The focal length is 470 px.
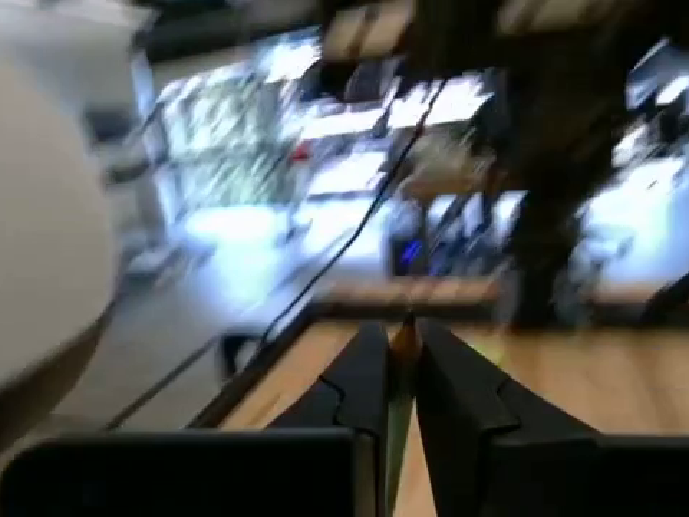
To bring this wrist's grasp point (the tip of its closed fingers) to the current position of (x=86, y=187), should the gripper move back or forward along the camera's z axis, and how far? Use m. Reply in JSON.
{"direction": "forward", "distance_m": 0.086}

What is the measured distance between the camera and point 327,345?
70.8 cm

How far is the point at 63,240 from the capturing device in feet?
0.604

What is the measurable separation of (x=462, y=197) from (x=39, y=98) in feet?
5.888

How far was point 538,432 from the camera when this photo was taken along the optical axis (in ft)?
0.186

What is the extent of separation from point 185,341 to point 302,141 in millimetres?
2193

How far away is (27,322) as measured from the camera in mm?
167

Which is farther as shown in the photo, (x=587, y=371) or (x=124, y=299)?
(x=124, y=299)

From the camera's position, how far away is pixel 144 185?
4.259m

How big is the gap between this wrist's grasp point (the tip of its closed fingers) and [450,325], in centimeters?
61.9

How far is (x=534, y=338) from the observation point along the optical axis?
0.633m

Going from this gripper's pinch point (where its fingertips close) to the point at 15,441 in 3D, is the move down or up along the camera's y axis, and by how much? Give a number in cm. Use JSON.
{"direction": "down", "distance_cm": 4.9}

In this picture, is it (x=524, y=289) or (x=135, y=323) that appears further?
(x=135, y=323)

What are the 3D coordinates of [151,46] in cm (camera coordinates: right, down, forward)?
(-171.1, -187.8, 418.1)

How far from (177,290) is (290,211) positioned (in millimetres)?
1295

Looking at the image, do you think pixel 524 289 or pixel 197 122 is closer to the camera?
pixel 524 289

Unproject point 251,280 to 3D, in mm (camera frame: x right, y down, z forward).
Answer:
(-752, 183, 3827)

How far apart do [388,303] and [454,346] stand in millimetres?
711

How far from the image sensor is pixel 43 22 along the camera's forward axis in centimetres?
384.4

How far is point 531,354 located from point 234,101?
164.56 inches

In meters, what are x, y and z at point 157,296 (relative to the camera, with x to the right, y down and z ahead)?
(-1.494, 0.306, 3.762)

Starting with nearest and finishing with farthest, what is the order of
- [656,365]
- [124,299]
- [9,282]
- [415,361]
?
[415,361] → [9,282] → [656,365] → [124,299]

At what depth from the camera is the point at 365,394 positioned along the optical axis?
69 mm

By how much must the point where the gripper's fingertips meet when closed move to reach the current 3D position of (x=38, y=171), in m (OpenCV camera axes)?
(-0.133, -0.054, 0.074)

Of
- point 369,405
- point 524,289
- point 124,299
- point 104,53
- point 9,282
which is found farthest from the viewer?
point 104,53

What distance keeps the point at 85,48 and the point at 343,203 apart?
255.9cm

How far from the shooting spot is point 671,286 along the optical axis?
58.7 cm
